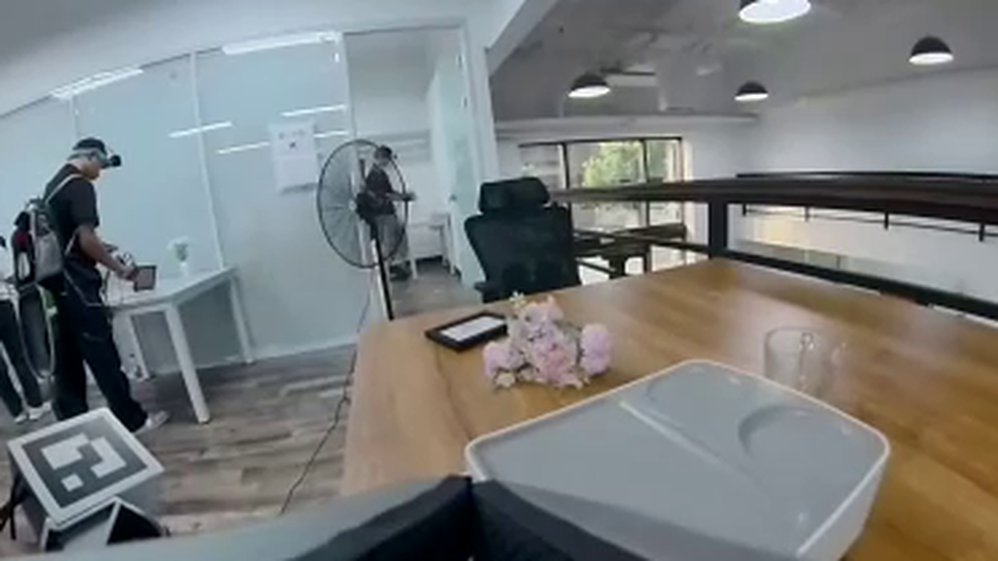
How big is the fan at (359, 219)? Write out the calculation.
True size ~ 87.6 cm
Endpoints: (354, 263), (369, 141)
Size in pixels = sqrt((369 - 354)**2 + (263 - 141)**2) = 123 px
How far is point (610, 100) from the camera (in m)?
5.18
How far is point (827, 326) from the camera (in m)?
0.55
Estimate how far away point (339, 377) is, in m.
2.59
